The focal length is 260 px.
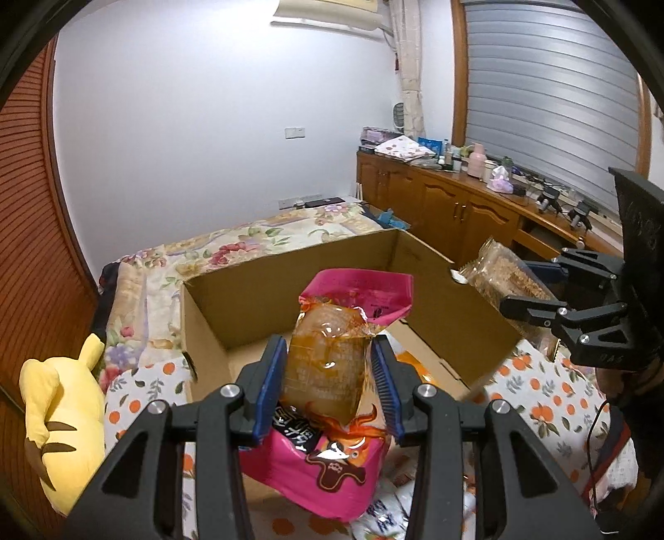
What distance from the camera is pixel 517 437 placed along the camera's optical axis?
0.160ft

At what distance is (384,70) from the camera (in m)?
1.735

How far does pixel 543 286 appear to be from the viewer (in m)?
0.153

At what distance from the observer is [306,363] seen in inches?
3.97

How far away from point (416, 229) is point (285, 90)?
1.467 m

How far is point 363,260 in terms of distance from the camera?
14.22 inches

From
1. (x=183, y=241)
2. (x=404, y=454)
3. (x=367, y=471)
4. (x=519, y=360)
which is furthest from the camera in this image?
(x=183, y=241)

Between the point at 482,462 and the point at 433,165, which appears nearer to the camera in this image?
the point at 482,462

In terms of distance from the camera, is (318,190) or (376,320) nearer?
(376,320)

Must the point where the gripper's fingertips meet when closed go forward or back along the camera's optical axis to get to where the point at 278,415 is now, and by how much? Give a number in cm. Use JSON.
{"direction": "back", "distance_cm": 3.3}

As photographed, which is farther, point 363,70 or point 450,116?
point 363,70

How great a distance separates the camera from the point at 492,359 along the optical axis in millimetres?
242

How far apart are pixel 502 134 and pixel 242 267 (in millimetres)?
1909

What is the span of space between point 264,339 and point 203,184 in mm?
1749

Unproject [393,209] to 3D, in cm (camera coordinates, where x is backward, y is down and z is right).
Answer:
(-197.2, -53.2, 51.1)

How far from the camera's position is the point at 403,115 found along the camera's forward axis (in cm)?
190.7

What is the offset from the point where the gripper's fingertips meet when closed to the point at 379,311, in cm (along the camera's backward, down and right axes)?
(1.1, -1.8, 2.4)

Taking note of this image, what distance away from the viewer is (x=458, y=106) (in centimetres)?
142.8

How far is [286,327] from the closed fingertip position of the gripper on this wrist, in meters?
0.236

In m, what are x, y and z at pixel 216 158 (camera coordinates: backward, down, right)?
(-1.599, -0.865, -0.839)

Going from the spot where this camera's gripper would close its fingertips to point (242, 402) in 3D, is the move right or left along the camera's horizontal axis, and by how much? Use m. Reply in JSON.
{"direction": "left", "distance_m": 0.028}

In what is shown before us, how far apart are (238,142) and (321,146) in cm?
69.2

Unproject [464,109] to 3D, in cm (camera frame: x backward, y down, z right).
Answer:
(-142.9, -126.4, 101.7)

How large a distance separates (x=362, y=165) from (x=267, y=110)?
0.956m

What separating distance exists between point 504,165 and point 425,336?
1.527m

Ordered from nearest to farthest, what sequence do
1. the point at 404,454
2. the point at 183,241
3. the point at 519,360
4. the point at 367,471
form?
the point at 367,471
the point at 404,454
the point at 519,360
the point at 183,241

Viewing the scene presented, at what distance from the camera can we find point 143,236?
5.222 feet
